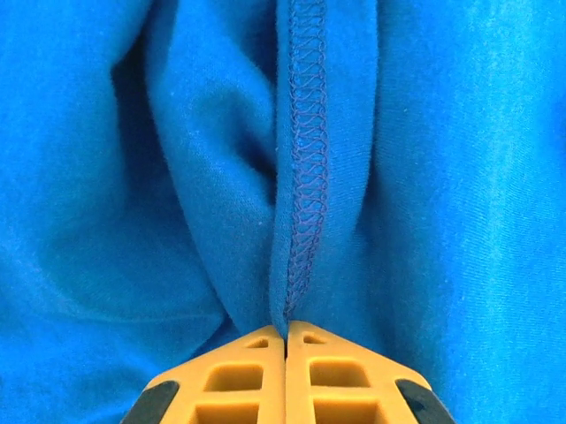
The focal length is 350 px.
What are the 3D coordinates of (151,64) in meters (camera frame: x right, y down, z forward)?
(-0.029, -0.034, 0.080)

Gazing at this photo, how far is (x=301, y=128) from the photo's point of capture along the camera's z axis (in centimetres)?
7.7

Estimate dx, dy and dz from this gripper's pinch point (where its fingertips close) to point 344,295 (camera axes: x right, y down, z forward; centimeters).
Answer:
(1.7, -1.1, 0.6)

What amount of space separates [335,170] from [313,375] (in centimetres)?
4.5

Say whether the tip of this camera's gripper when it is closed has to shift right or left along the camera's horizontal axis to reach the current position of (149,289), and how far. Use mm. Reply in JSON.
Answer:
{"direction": "left", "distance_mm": 41}

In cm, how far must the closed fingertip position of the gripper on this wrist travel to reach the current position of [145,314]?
4.3

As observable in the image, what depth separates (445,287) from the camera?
8.4 cm

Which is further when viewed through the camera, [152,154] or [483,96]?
[152,154]

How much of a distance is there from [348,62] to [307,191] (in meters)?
0.03

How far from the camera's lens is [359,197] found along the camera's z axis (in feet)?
0.28

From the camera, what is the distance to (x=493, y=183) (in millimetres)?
82

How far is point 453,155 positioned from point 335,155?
1.08 inches

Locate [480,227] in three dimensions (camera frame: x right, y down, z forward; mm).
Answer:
(48, 4, 83)

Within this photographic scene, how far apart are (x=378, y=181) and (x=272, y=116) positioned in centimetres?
3.1

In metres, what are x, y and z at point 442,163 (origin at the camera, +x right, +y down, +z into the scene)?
(0.038, -0.011, 0.081)

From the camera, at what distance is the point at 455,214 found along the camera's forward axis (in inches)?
3.23

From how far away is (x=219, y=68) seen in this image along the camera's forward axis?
7.8 cm

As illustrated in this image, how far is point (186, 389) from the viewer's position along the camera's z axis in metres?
0.06

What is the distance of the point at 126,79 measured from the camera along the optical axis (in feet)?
0.29

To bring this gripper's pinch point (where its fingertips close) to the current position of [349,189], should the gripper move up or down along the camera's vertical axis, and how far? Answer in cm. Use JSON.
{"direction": "up", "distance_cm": 4.0}

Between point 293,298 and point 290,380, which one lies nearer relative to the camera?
point 290,380

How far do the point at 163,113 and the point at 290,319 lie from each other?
0.06 metres

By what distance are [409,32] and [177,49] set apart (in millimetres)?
52

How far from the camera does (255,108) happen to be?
7.9 centimetres

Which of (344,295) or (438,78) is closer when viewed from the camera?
(438,78)
